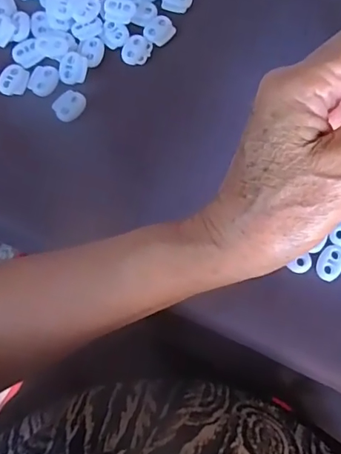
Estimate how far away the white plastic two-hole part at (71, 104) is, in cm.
33.0
